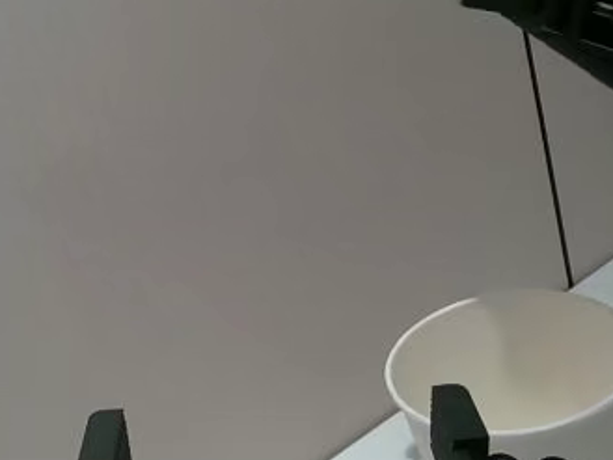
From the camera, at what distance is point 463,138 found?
444 mm

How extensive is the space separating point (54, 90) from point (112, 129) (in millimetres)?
31

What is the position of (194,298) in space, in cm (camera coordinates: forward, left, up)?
(36.2, 5.5, -3.4)

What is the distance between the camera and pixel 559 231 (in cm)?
51.0

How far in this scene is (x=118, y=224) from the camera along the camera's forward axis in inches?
13.12

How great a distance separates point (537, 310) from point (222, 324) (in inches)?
6.01

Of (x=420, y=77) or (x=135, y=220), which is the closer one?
(x=135, y=220)

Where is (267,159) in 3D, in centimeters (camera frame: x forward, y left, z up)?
(37.1, 2.0, 3.6)

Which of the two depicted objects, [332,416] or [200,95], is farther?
[332,416]

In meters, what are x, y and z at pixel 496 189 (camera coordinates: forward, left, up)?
(0.466, -0.118, 0.026)

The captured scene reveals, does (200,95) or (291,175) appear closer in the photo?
(200,95)

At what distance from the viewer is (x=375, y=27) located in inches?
15.52

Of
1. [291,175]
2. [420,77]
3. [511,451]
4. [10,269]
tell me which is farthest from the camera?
[420,77]

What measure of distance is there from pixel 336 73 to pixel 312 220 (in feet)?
0.26

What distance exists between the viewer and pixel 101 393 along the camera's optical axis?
0.34 meters

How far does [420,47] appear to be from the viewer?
16.29 inches

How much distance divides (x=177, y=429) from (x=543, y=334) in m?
0.18

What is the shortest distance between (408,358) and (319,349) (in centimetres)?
11.8

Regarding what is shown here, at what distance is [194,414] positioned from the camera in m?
0.37

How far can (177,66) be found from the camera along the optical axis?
1.102 ft

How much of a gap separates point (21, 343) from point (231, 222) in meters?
0.11

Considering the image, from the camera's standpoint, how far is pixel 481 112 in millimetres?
448

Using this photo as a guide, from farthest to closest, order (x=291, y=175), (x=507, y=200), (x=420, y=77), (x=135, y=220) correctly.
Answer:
(x=507, y=200) > (x=420, y=77) > (x=291, y=175) > (x=135, y=220)
